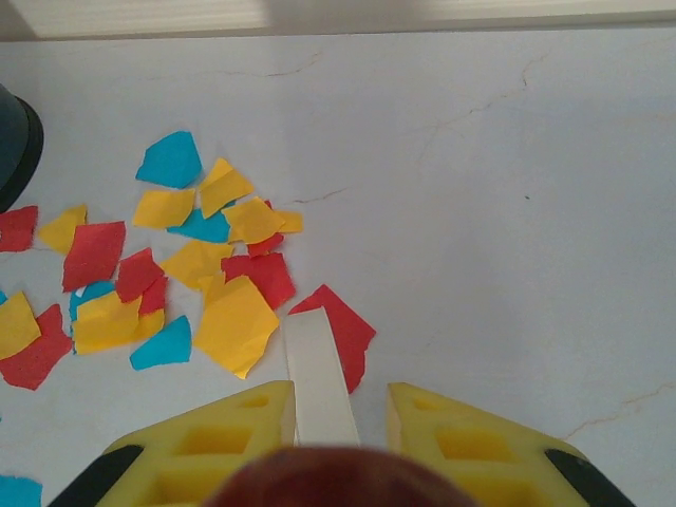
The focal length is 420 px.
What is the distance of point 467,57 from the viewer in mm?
432

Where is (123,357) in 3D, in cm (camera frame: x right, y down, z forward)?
(-16.3, 8.0, 31.6)

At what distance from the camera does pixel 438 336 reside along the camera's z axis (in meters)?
0.30

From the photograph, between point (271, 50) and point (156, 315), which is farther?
point (271, 50)

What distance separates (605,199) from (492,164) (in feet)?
0.31

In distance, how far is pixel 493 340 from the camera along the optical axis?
295 mm

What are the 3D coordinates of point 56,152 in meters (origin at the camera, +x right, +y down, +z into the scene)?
(-0.290, -0.105, 0.426)

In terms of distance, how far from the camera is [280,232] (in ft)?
1.16

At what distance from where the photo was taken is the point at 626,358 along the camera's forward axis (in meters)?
0.28

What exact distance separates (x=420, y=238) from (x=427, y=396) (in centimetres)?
26.3

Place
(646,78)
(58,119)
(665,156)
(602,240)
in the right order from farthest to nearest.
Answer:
(58,119), (646,78), (665,156), (602,240)

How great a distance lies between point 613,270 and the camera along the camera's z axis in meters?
0.31

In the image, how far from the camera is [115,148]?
42.0 cm

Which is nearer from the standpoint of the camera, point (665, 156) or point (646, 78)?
point (665, 156)

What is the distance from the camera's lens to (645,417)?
263mm

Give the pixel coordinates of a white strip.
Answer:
(317, 370)

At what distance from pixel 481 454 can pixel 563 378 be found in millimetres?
246

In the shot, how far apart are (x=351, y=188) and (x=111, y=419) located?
0.26m
